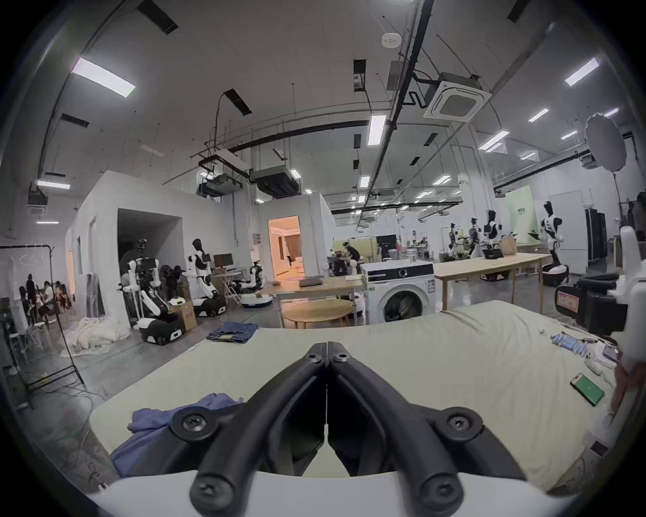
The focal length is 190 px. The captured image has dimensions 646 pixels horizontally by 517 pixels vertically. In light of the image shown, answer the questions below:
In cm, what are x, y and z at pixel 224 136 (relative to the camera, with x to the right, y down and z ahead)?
(-305.9, -379.9, 463.5)

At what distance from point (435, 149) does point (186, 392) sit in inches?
396.84

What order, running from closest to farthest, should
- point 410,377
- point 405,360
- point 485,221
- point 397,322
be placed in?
point 410,377
point 405,360
point 397,322
point 485,221

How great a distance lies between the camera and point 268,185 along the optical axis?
211.61 inches

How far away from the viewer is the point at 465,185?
5.20 meters

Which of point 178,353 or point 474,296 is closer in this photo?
point 178,353

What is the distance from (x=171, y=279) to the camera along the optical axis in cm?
343.8

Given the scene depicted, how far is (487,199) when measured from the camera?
4726 mm

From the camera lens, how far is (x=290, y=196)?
6510mm

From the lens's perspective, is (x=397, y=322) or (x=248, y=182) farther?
(x=248, y=182)

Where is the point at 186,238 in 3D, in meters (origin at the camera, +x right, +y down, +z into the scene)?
(-3.521, -0.524, 4.113)

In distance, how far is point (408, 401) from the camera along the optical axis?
0.42m

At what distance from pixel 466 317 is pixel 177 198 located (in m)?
5.78

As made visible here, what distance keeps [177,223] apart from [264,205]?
10.562 feet

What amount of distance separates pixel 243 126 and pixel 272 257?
4.59 meters

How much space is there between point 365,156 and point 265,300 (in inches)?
288.90

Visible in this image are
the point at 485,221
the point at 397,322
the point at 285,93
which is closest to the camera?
the point at 397,322

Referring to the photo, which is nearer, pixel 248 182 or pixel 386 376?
pixel 386 376

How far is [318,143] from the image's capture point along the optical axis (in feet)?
21.33

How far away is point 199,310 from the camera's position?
10.170 ft

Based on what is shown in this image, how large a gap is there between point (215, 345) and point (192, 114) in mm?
5885

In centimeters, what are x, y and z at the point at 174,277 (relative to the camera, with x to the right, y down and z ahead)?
(-335.6, 40.7, 348.0)

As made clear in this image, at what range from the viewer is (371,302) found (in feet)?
4.89
